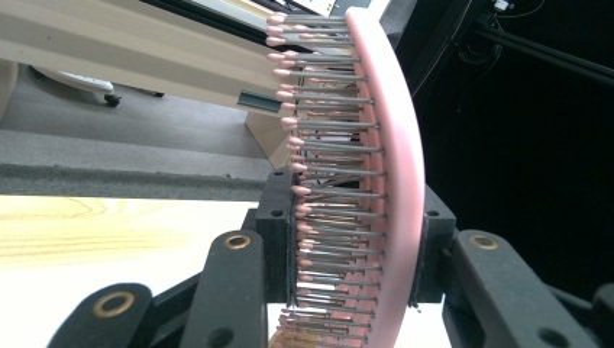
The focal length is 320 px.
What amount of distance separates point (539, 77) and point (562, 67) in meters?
0.070

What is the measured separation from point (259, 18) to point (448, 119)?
88.5 centimetres

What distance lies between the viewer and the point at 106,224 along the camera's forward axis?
281mm

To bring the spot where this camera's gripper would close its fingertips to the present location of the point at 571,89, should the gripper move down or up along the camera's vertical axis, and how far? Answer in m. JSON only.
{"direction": "up", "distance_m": 0.276}

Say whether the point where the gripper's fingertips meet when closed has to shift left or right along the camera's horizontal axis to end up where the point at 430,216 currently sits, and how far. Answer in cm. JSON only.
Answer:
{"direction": "right", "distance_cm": 2.3}

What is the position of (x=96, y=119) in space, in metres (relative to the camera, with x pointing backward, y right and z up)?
(-1.434, -0.970, 0.251)

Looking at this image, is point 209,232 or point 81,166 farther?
point 81,166

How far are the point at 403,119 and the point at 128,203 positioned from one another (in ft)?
1.037

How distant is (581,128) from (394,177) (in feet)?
3.998

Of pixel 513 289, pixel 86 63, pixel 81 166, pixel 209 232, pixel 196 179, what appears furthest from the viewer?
pixel 196 179

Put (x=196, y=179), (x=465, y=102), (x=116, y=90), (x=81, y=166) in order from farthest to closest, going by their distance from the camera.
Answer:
(x=116, y=90) → (x=196, y=179) → (x=465, y=102) → (x=81, y=166)

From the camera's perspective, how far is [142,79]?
1.163 m

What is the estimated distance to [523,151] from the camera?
110.3 centimetres

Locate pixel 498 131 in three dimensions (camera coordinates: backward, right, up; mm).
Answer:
(-1183, 725, 163)

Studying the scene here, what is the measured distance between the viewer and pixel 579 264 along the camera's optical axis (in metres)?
0.951

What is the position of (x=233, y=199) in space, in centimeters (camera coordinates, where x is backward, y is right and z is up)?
(-142.0, -33.1, -11.3)

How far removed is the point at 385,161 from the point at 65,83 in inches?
71.29

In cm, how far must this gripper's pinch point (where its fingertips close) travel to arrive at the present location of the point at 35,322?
20.1

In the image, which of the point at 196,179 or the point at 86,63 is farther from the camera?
the point at 196,179

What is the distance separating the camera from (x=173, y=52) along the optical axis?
115.2 centimetres

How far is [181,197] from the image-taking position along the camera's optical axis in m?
1.282

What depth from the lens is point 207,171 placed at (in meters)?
1.489

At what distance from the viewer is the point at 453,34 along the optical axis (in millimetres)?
1213

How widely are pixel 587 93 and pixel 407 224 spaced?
1228mm

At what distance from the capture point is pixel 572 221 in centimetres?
97.3

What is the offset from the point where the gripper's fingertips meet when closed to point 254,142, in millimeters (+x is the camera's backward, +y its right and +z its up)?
(-1802, -333, 198)

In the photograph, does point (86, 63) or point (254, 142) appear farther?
point (254, 142)
